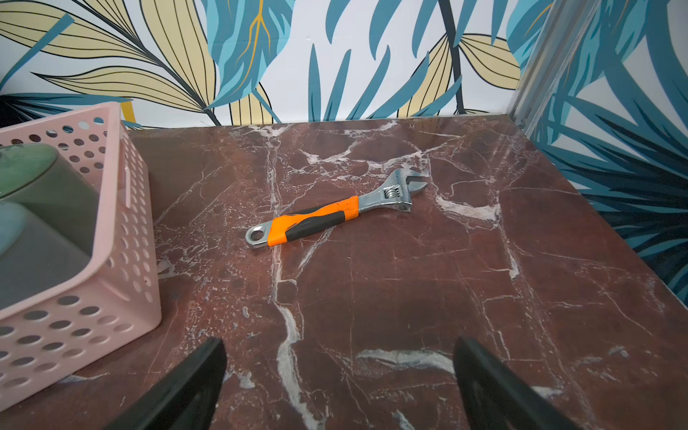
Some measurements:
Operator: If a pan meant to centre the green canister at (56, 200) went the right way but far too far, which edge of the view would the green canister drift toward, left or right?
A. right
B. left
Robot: A
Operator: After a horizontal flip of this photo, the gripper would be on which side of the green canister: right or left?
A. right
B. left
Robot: B
